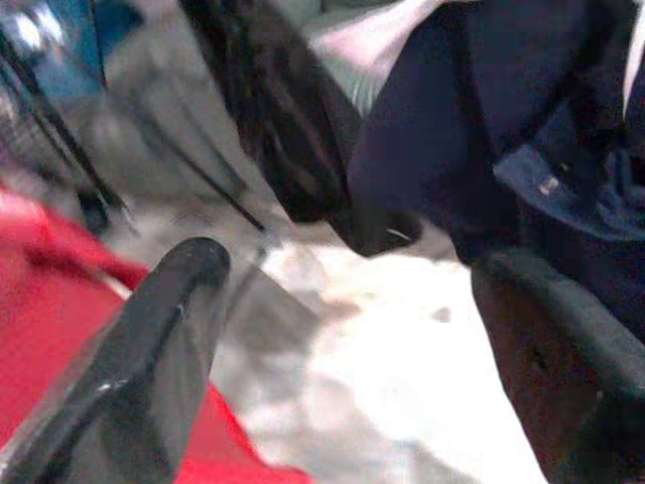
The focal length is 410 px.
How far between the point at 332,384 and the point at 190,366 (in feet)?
2.747

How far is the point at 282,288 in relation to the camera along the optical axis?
1.056 metres

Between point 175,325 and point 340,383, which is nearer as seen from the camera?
point 175,325

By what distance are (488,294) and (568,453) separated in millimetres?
36

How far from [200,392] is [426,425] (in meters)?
0.764

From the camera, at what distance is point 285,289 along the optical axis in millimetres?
1049

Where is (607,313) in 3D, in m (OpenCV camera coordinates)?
(0.046, 0.012, 0.067)

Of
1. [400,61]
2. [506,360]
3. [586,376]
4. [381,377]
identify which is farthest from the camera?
[381,377]

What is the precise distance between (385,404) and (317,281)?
13.59 inches

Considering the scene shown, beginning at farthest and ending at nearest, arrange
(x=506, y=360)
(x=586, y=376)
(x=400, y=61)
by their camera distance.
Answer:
(x=400, y=61)
(x=506, y=360)
(x=586, y=376)

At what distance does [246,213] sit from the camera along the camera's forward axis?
1138mm

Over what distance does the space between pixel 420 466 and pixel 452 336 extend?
0.809 ft

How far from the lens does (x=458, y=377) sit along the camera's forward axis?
2.531 ft

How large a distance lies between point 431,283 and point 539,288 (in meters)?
0.853

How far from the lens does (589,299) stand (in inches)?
2.72

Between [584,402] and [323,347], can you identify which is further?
[323,347]

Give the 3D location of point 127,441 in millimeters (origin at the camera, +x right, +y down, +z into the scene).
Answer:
(-28, 28, 57)

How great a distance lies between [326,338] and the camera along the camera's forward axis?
3.031ft

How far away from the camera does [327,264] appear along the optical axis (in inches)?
41.24

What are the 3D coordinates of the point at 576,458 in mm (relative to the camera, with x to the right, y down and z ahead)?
(39, 34, 63)

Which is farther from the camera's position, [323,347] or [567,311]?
[323,347]

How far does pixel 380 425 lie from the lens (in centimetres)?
77.4

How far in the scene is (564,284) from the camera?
73mm
